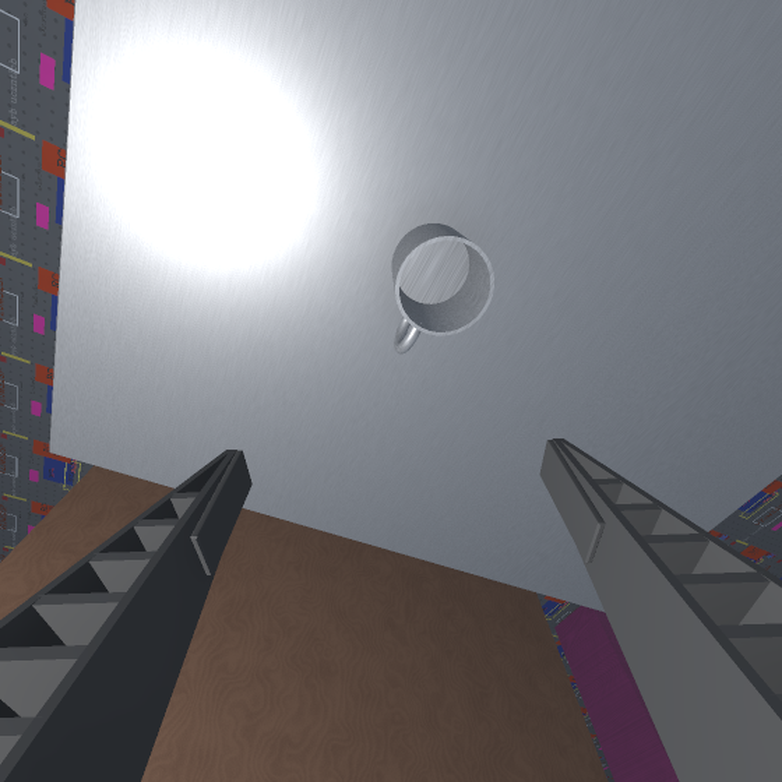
> i need the depth for the mug located at [439, 284]
(1) 25.6 centimeters
(2) 36.5 centimeters
(3) 18.0 centimeters
(4) 12.6 centimeters
2
> Right or left: which way to slide the gripper toward the point at [617, 20]?
(1) left
(2) right
2
> From the wrist camera's point of view, how high or low is the point at [571, 203] relative to the gripper's aim?
(1) down by 5.7 centimeters
(2) up by 5.7 centimeters
2
